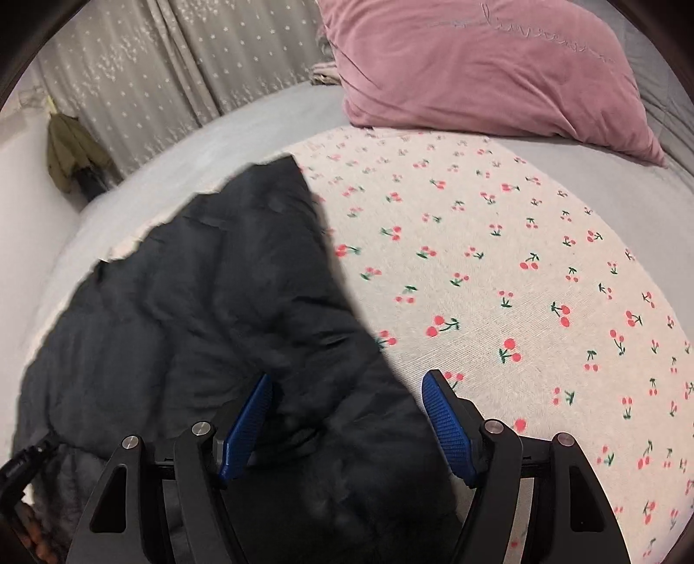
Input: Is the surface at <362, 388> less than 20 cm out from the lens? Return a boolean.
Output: true
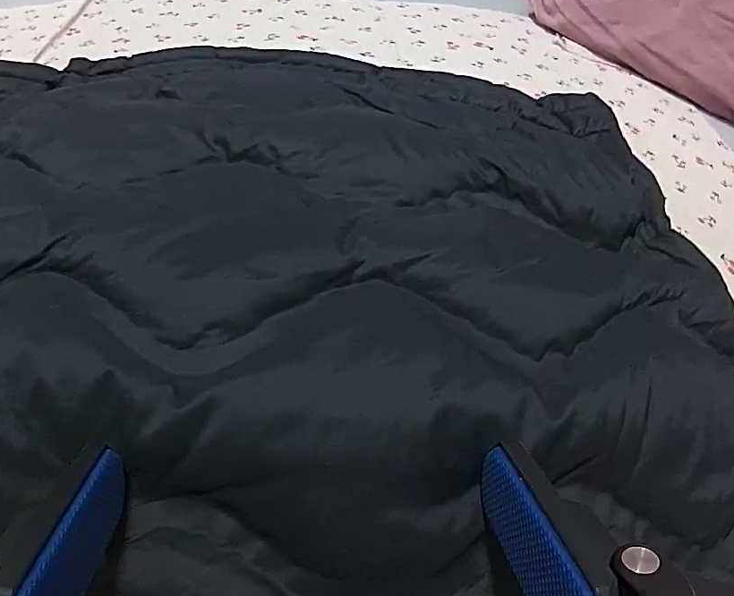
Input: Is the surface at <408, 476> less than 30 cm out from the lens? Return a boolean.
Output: true
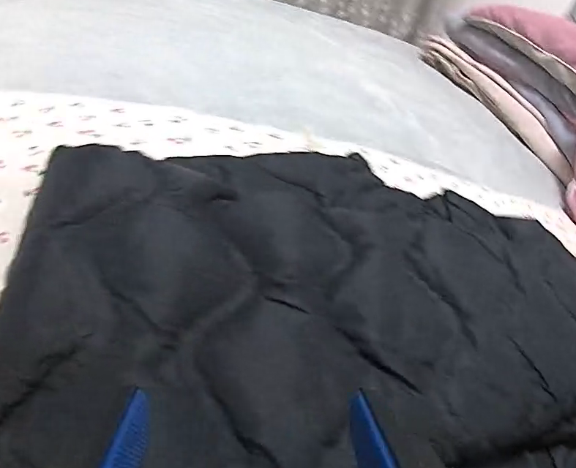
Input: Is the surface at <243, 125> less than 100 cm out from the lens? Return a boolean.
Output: true
